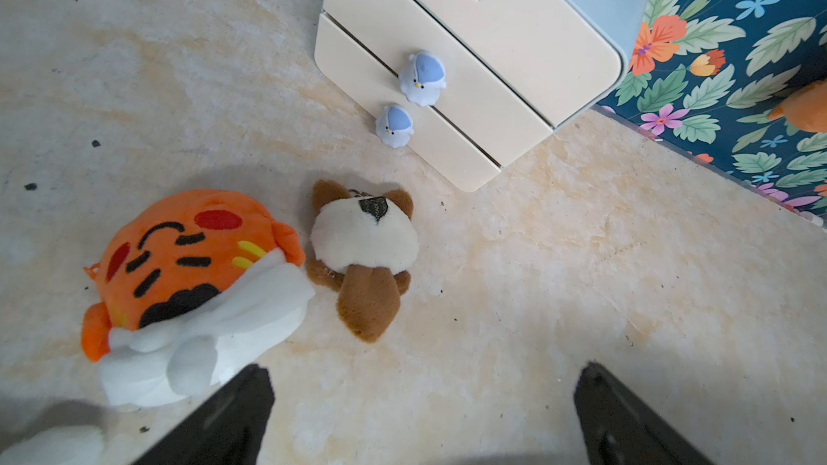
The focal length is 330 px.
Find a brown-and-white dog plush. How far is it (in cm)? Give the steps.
Position in the image: (365, 240)
Endpoints: (355, 334), (367, 194)
Size in pixels = sqrt((367 - 355)^2 + (334 - 194)^2) = 141 px
Actual size: about 8.6 cm
Distance from the camera = focal length * actual size / size in pixels = 330 * 8.6 / 141 = 20.1 cm
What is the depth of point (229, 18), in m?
0.268
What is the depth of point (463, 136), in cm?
25.0
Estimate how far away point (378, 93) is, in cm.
26.2
